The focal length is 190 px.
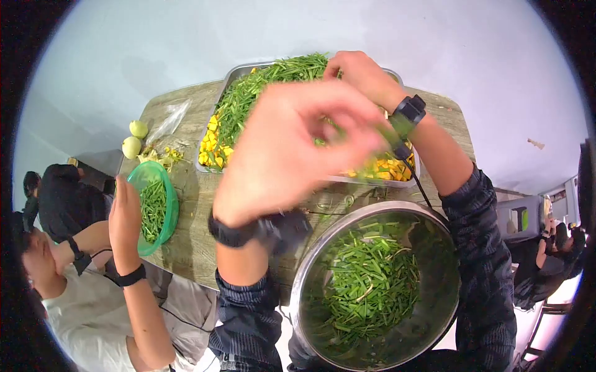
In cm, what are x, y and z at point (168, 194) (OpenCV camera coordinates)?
(-29.2, 1.4, 34.0)

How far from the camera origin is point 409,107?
0.205 meters

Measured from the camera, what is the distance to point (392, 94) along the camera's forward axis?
214mm

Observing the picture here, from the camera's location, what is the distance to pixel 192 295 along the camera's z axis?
0.443 m

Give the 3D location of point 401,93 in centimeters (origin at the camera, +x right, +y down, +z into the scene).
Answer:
(13.7, -13.1, 21.2)

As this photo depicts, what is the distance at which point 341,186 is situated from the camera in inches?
15.18

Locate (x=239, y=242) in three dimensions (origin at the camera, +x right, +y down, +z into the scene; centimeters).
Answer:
(-6.4, 5.4, 18.0)

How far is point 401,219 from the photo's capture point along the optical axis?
1.240 ft

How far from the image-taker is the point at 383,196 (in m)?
0.375

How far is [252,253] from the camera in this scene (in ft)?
0.714

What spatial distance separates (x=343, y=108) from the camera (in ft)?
0.381

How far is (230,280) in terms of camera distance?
231 mm
